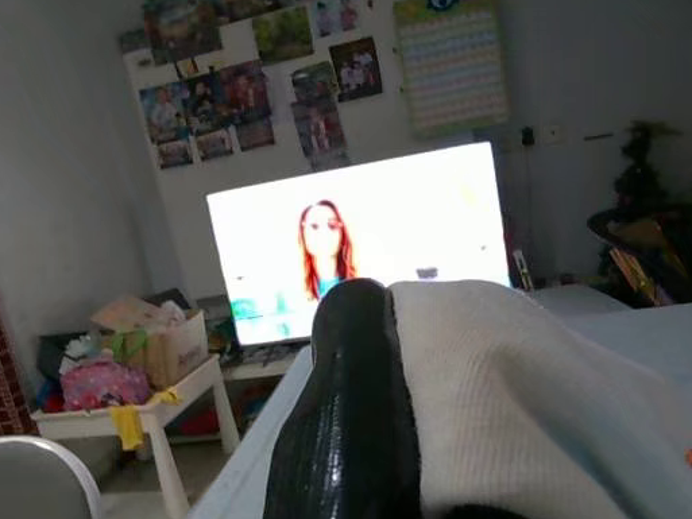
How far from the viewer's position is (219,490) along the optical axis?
0.506 meters

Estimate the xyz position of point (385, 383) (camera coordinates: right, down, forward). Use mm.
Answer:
(5, 15, 65)

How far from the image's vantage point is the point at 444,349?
0.070 meters

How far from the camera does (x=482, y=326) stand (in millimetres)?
74

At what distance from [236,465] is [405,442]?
20.72 inches

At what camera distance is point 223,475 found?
20.80 inches

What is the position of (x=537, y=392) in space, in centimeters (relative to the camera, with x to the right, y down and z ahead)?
(2.4, 1.7, 6.8)

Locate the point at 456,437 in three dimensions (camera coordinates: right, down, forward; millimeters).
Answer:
(12, 20, 59)

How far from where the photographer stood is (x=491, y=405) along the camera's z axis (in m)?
0.061

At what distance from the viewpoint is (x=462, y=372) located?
2.58 inches

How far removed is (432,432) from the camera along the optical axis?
6.1 cm

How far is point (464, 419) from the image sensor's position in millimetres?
60

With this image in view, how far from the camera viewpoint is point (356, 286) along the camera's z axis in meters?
0.088
